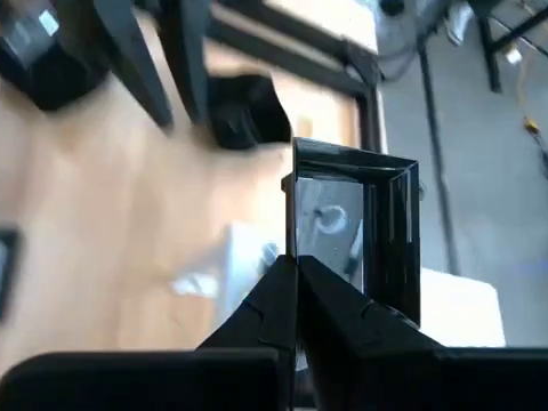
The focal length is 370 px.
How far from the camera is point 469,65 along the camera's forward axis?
261.7 cm

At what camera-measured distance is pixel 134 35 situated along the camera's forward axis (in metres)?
0.17

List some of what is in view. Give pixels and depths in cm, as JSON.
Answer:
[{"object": "square plate", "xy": [356, 233], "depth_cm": 13.1}]

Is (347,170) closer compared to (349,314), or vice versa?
(349,314)

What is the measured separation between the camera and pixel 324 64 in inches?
18.57

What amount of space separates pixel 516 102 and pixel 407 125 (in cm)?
129.7

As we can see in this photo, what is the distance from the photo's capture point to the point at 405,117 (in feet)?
6.85

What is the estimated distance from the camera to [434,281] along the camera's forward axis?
0.813 ft

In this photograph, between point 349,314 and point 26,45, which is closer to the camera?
point 349,314

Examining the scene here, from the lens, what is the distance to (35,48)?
282mm

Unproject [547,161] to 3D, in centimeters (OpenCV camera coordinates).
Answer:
(197.1, -31.7, 270.8)

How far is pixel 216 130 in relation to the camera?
14.35 inches

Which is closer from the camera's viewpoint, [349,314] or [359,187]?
[349,314]

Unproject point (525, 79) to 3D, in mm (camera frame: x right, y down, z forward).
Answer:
(1961, -984, 2926)

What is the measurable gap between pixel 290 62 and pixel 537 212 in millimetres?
2611

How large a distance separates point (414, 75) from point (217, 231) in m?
2.27

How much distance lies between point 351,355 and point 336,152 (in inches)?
2.75

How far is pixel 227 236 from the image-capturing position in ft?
0.63
